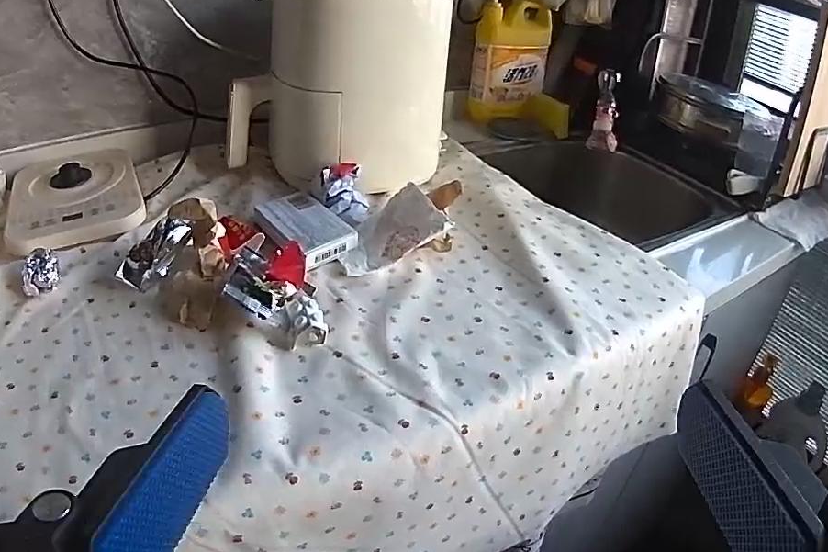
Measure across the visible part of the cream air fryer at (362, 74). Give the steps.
Physical size: about 21.1 cm
Opposite edges: (269, 66), (445, 82)
Apparent size = sqrt((445 - 269)^2 + (82 - 66)^2) = 177 px
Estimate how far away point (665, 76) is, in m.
0.93
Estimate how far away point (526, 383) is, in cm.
42.9
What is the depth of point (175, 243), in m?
0.46
